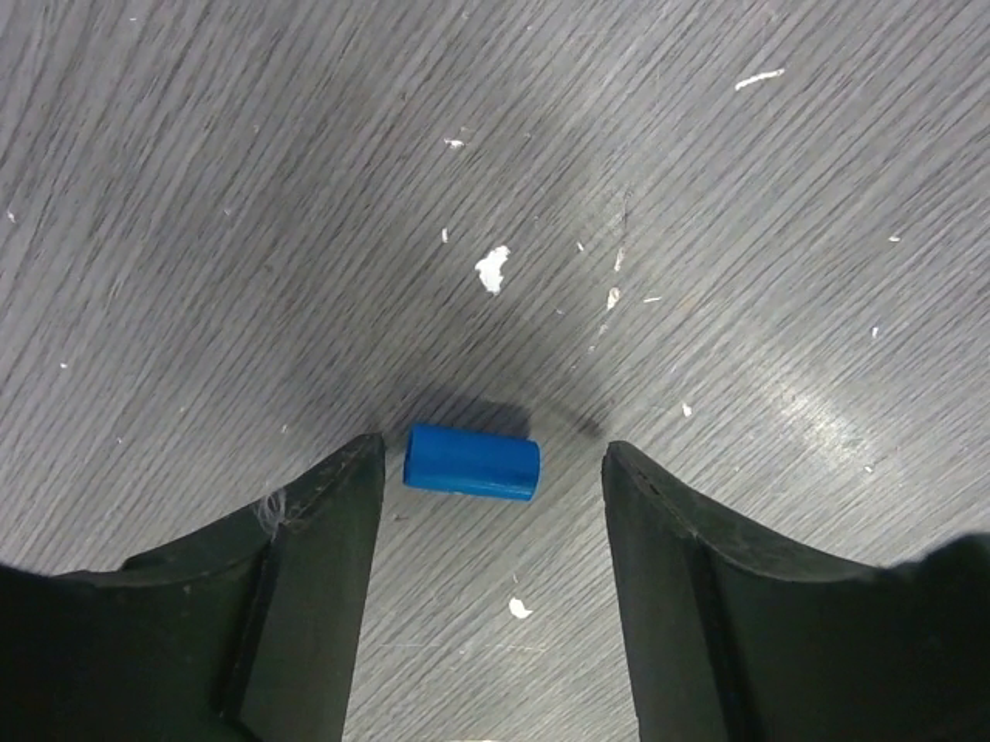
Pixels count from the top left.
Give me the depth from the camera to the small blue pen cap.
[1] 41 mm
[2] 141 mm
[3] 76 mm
[2]
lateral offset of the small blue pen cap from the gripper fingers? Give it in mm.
Left by 8 mm.
